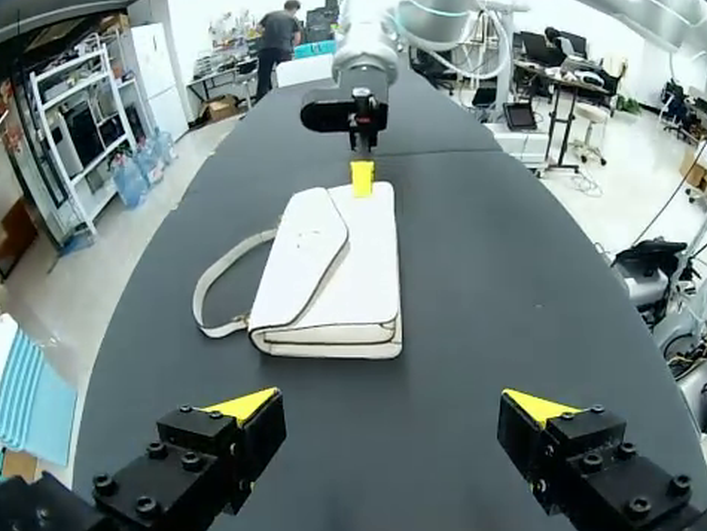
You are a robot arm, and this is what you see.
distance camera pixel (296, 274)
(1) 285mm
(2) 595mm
(1) 285mm

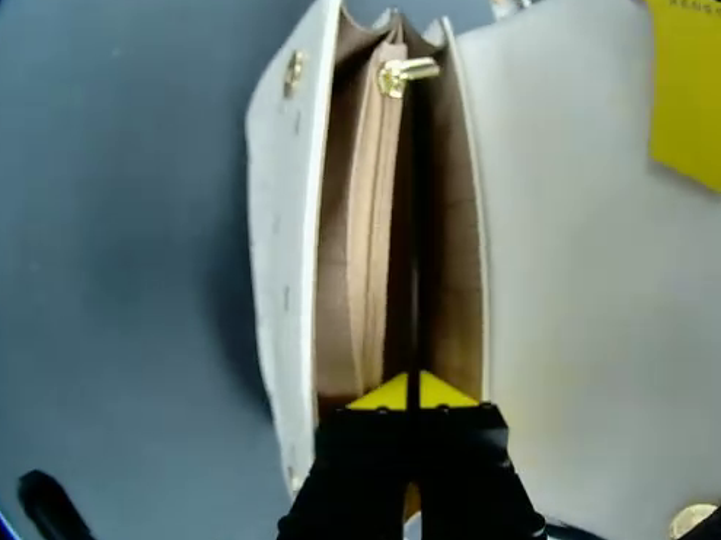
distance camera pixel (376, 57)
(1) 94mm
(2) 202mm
(1) 94mm

